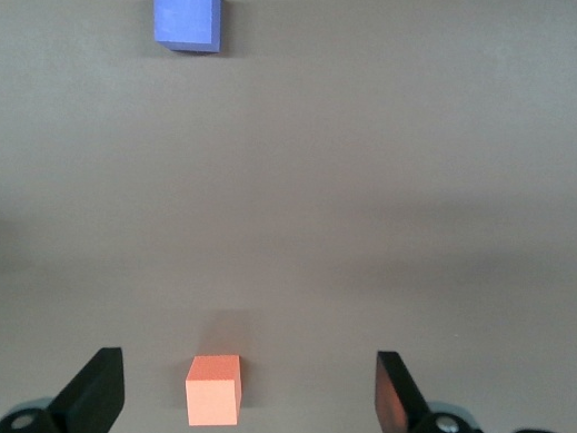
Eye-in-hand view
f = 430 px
To shove the blue block at [186, 6] toward the middle of the image, which side of it do you press on, left or right?
left

Which way should the camera pan to push the blue block at [186, 6] further from the centre of the view, left or right?
right

